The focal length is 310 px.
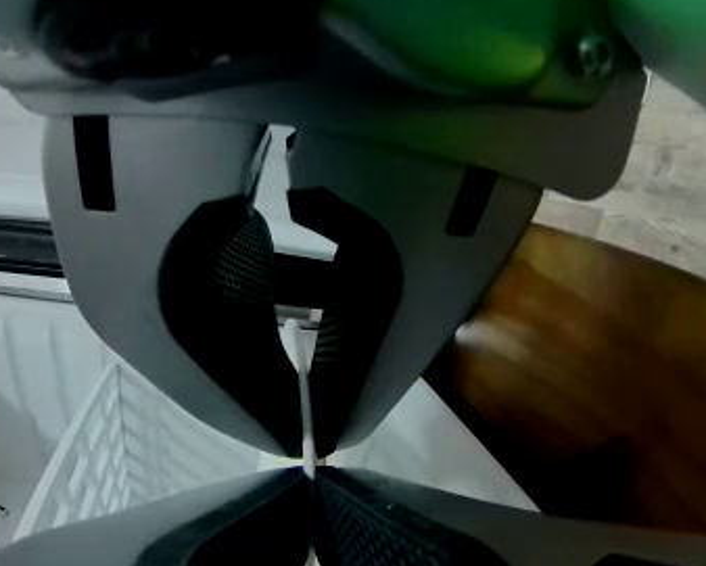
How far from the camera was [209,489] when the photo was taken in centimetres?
6.2

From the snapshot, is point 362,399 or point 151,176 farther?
point 362,399

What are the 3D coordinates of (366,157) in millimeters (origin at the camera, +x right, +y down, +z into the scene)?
(3, -27, 67)

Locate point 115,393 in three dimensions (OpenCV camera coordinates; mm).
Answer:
(-161, 74, 170)

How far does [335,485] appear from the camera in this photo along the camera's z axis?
72 mm

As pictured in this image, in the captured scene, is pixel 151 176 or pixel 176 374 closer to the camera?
pixel 151 176

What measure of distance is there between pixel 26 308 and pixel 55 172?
0.190m

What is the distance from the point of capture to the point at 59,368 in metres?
0.172

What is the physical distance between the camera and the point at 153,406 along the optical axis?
18.4 centimetres

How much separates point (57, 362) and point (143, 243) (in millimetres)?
207

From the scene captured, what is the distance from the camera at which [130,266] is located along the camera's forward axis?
70mm

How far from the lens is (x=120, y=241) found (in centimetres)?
6.6

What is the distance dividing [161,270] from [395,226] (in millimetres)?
61

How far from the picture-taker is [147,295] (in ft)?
0.247

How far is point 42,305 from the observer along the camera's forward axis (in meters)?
0.158

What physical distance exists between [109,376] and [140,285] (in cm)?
15.0

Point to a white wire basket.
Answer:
[88,452]
